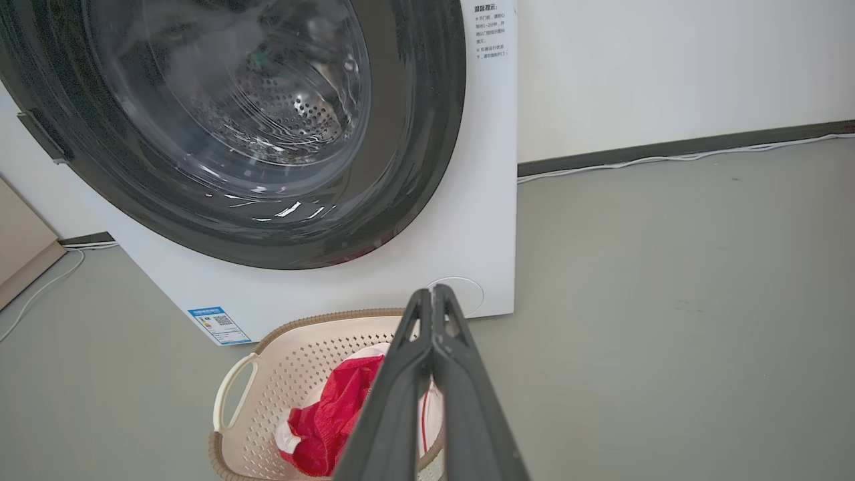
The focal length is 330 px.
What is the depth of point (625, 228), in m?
0.764
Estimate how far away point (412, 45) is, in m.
0.326
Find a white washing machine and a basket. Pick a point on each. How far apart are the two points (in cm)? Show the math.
White washing machine: at (277, 206), depth ~ 46.0 cm
Basket: at (295, 358), depth ~ 54.8 cm
Difference in the image plane ~ 24.0 cm
Depth difference = 54.8 - 46.0 = 8.8 cm
Straight-line distance = sqrt(difference in the image plane**2 + depth difference**2) = sqrt(24.0**2 + 8.8**2) = 25.6 cm
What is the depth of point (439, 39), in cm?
32.1
